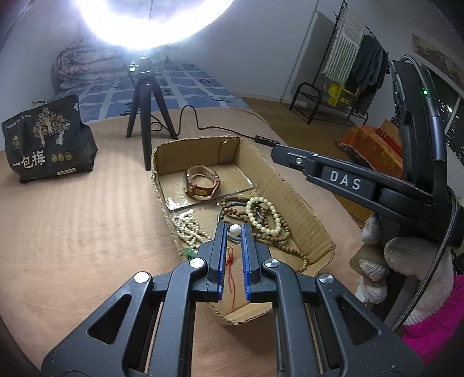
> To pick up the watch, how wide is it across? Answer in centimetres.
5.1 cm.
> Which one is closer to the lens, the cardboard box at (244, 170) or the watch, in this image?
The watch.
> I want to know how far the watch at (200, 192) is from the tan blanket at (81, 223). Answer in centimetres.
19.6 cm.
